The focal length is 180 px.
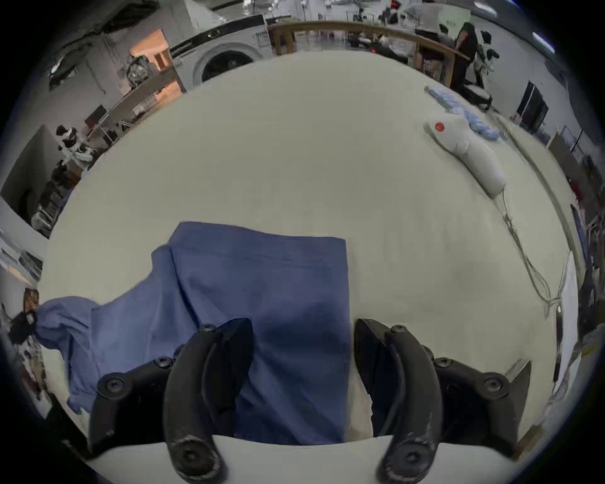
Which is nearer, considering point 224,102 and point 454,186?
point 454,186

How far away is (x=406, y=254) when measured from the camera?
0.154m

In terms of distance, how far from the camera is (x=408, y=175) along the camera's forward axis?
0.576 feet

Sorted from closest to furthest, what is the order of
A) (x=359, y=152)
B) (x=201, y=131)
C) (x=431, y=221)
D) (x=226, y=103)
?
(x=431, y=221) → (x=359, y=152) → (x=201, y=131) → (x=226, y=103)

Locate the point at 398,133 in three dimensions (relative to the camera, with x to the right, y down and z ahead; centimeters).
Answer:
(13.2, -14.8, 19.3)

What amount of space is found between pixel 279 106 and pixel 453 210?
0.958ft

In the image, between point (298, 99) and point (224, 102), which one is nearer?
point (298, 99)

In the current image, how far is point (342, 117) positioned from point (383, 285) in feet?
0.727

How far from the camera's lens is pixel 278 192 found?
0.595 feet

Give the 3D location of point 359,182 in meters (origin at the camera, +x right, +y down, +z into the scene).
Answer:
(0.061, -0.063, 0.178)

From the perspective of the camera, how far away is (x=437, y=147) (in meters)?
0.187

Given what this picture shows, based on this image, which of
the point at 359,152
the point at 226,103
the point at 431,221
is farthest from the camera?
the point at 226,103

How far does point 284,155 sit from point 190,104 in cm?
41.0

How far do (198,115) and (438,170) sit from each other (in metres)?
0.445

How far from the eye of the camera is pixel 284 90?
265mm

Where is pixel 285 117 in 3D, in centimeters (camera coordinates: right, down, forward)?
(-2.4, -17.8, 21.7)

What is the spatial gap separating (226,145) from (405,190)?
0.772 feet

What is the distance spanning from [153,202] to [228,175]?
0.128m

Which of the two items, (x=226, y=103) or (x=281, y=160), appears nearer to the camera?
(x=281, y=160)

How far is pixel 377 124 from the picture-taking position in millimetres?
199

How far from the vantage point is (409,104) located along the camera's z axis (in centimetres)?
21.9

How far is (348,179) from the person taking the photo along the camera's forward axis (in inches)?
7.06

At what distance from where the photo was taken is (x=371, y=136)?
7.60 inches
